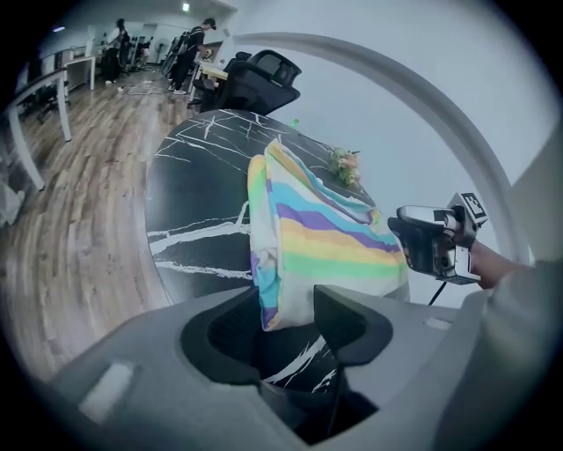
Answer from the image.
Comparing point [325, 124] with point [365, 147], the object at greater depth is point [325, 124].
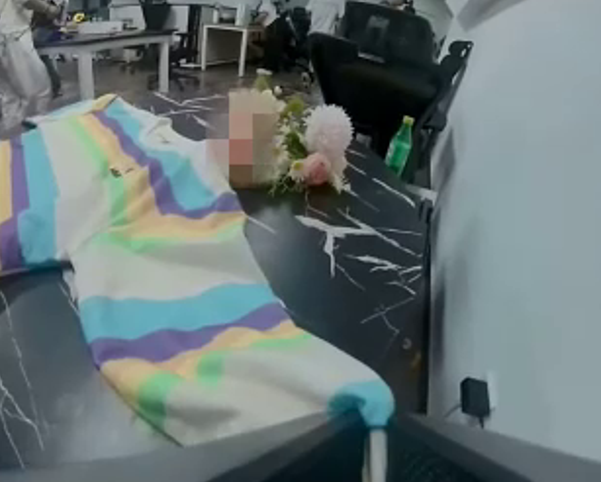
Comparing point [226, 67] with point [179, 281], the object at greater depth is point [226, 67].
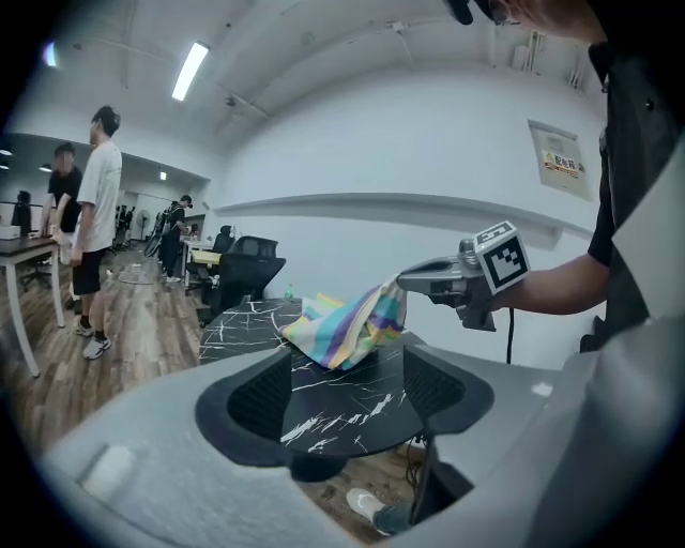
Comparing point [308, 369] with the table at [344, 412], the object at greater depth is point [308, 369].
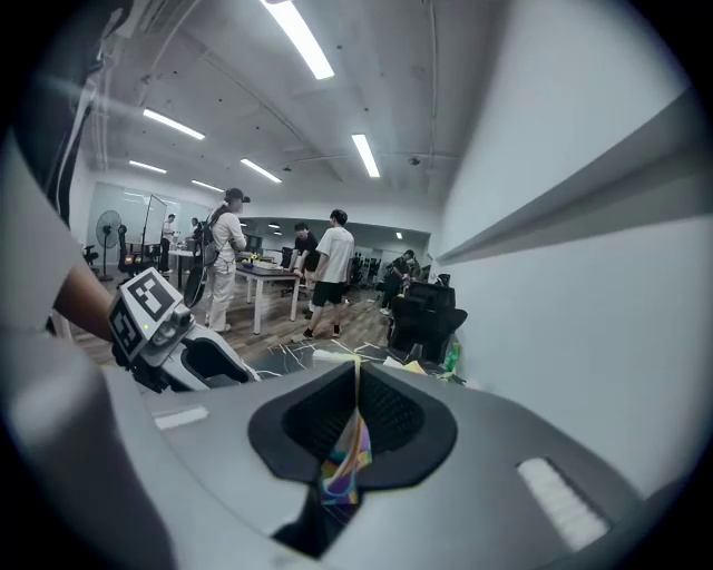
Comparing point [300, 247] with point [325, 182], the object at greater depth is point [325, 182].
